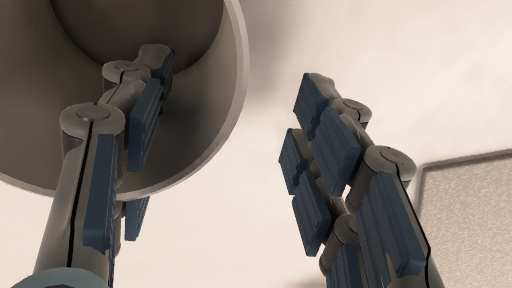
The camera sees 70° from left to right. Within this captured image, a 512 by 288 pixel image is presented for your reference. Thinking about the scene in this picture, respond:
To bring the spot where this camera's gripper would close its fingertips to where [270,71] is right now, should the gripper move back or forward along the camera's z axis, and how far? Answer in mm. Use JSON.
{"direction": "forward", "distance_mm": 39}

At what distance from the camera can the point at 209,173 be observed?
8.56 inches

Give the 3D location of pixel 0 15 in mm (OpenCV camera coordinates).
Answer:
(-85, -43, 121)

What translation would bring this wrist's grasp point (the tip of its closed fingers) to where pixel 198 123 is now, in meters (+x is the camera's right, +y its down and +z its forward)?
(-0.010, -0.001, -0.029)

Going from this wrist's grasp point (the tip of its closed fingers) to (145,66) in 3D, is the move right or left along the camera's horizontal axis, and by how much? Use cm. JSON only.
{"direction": "left", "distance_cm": 2.8}

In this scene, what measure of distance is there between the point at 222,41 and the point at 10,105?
7.6 cm

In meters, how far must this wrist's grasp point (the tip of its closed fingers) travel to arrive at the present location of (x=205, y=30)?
0.053

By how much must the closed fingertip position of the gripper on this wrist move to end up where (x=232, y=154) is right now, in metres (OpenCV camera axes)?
(-0.004, 0.011, 0.063)

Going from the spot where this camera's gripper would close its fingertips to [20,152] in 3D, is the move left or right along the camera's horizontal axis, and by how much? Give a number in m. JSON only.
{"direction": "left", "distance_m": 0.060}

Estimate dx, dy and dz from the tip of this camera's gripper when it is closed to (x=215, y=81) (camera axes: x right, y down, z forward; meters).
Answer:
(-0.005, -0.017, -0.019)

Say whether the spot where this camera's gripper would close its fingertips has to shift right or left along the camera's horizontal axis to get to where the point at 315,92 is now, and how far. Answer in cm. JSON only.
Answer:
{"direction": "right", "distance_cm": 3.3}

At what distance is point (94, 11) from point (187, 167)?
10.0 centimetres

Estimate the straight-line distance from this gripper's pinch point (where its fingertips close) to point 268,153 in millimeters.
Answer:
68

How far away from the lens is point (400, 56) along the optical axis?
0.190m

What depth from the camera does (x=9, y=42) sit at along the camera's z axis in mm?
125

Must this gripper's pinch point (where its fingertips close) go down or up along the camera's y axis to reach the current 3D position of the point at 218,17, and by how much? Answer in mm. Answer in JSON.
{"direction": "up", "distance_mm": 52}

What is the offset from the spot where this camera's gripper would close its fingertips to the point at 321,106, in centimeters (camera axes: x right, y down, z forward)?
(3.4, -0.9, -1.2)

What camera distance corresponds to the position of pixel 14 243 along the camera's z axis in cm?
23.2

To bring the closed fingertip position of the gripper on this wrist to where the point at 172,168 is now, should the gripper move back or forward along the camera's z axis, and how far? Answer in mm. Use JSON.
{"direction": "back", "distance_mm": 40}

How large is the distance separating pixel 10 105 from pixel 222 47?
2.91 inches
